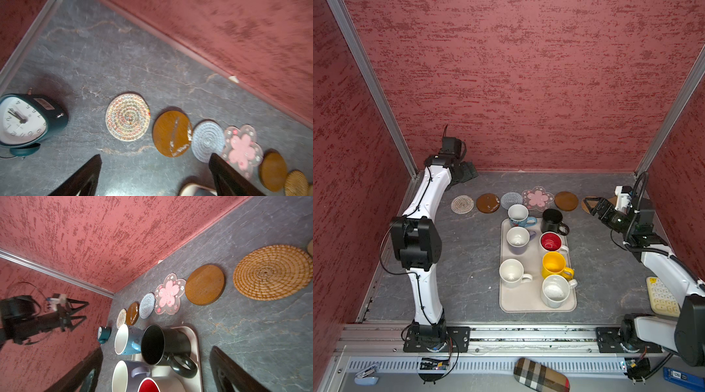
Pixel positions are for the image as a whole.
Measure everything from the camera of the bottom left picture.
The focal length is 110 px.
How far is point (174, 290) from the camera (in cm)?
38.5
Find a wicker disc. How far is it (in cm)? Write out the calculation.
Pixel: (272, 272)
Opposite edges: (272, 245), (272, 300)
Size in the image = 300 − 245 = 55 px
Actual size ≈ 10.6 cm
Distance = focal length × actual size / size in the image = 110 × 10.6 / 55 = 21.2 cm
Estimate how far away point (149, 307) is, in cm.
46.1
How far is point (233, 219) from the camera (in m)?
0.31
